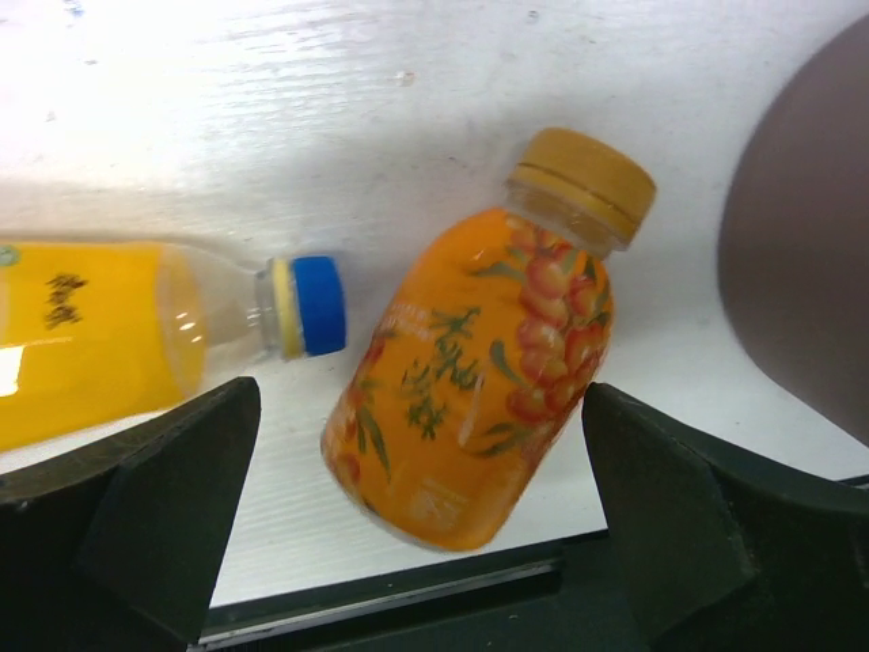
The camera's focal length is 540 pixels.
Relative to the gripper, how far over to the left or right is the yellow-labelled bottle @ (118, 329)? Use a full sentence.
The left/right gap between the gripper fingers and the yellow-labelled bottle @ (118, 329) measures 75 mm to the left.
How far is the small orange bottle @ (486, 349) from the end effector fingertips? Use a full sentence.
Measured at the fingertips, my distance to the small orange bottle @ (486, 349) is 30 mm.
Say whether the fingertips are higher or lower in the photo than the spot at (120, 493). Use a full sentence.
In the photo, the fingertips appear higher than the spot at (120, 493).
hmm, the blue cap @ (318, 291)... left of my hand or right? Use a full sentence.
From the hand's current position, the blue cap @ (318, 291) is to the left.
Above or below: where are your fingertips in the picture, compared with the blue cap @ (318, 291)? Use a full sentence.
The fingertips appear below the blue cap @ (318, 291) in the picture.
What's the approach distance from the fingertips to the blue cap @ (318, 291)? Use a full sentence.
The forward distance from the fingertips along the approach axis to the blue cap @ (318, 291) is 24 mm.
